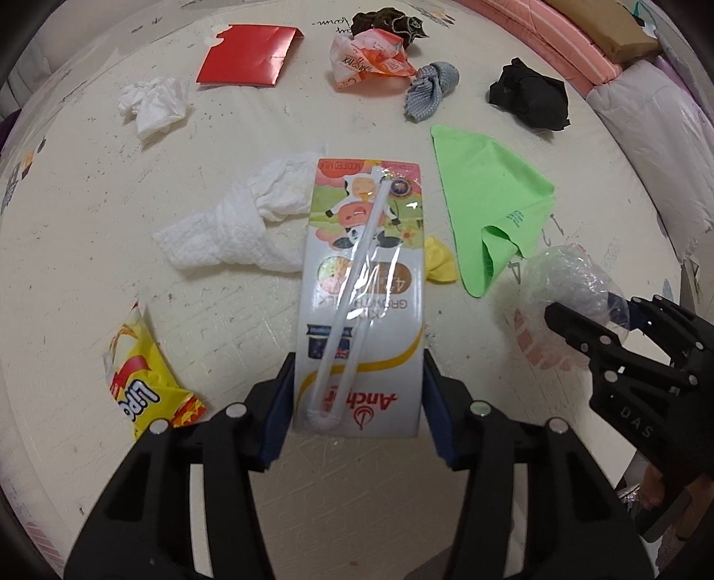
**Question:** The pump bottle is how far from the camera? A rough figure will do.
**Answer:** No pump bottle in view, so I can't say.

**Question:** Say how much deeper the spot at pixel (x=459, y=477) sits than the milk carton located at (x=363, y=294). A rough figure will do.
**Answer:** 5 cm

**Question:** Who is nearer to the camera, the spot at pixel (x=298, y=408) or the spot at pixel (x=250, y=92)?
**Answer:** the spot at pixel (x=298, y=408)

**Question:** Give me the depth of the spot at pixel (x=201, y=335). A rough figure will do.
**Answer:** 15 cm

